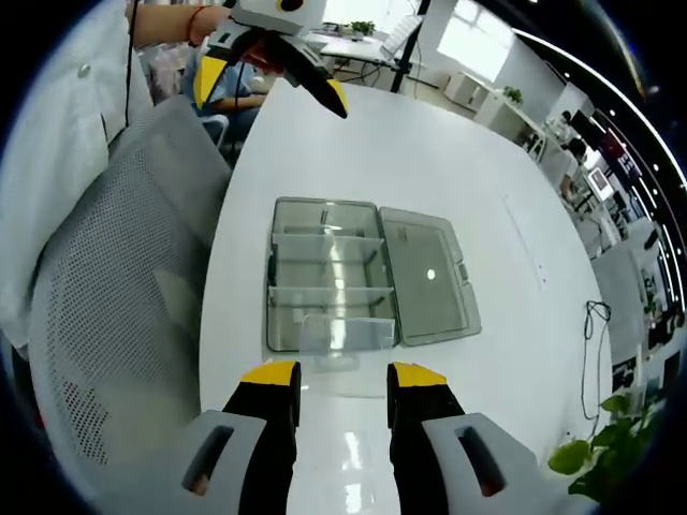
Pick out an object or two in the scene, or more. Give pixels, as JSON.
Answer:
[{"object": "grey mesh chair", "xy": [118, 322]}]

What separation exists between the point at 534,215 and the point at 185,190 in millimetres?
775

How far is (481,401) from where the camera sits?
21.3 centimetres

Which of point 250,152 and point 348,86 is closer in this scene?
point 250,152

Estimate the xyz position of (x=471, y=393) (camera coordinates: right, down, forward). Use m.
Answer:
(0.160, 0.165, 0.218)

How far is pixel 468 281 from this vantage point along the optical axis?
0.26 m

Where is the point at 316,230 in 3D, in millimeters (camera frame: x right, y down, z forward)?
(-35, -40, 279)

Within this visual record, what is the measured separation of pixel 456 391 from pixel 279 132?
50.5cm

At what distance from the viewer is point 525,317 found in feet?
0.95

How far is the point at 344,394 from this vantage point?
0.20 m

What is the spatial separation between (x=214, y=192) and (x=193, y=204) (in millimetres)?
44

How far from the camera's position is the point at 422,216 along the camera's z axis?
287mm

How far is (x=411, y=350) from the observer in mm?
234

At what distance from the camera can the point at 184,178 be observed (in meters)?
0.22

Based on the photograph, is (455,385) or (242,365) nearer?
(242,365)

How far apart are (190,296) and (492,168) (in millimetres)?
738

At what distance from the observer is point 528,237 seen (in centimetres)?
39.9

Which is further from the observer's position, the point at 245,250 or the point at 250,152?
the point at 250,152
